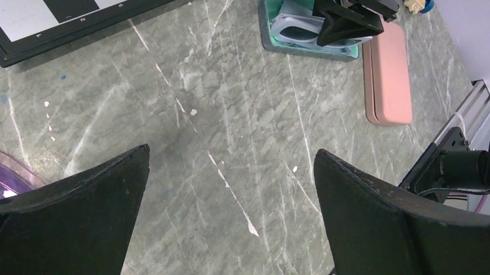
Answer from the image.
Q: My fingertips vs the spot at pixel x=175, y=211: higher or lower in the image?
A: Higher
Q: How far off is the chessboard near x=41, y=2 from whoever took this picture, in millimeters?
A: 224 millimetres
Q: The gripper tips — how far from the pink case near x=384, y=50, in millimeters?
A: 370 millimetres
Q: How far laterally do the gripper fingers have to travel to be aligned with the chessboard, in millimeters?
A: Left by 156 millimetres
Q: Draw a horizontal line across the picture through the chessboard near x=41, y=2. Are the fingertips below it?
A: Yes
